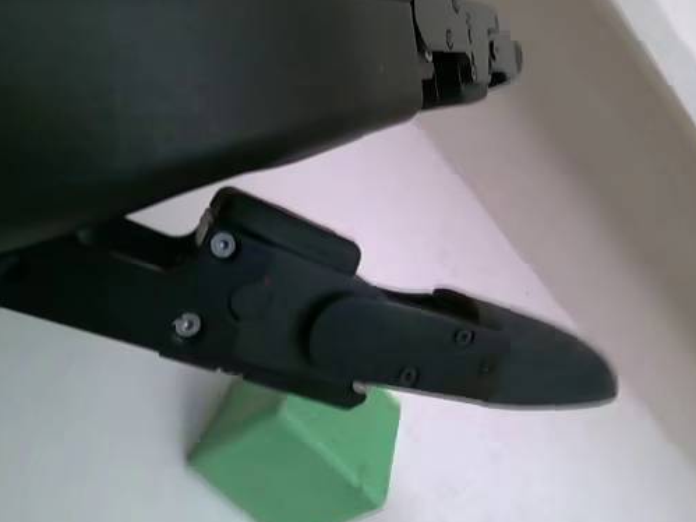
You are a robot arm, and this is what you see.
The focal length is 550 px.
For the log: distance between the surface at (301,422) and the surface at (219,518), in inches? About 2.0 inches.
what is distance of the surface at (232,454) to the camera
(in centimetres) About 17.5 centimetres.
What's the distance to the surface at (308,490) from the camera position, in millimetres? About 175 millimetres.
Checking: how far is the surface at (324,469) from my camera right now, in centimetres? About 16.9 centimetres.
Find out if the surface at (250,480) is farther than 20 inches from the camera No.
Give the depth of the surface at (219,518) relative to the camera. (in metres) About 0.184 metres.
